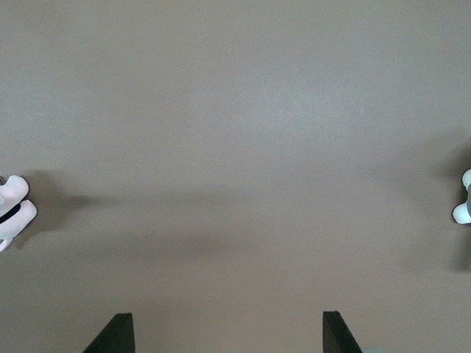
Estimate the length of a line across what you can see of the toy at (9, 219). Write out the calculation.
True size ≈ 13.2 cm
Opposite edges: (9, 177), (9, 244)
Size in the image = 244 - 177 = 67 px
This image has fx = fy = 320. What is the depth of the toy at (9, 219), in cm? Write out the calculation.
Depth = focal length * true size / size in the image = 320 * 13.2 / 67 = 63.0 cm
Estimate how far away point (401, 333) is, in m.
0.688
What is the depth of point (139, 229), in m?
0.645
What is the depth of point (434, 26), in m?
0.585
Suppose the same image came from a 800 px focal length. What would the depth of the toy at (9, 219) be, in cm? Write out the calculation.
Depth = focal length * true size / size in the image = 800 * 13.2 / 67 = 157.6 cm
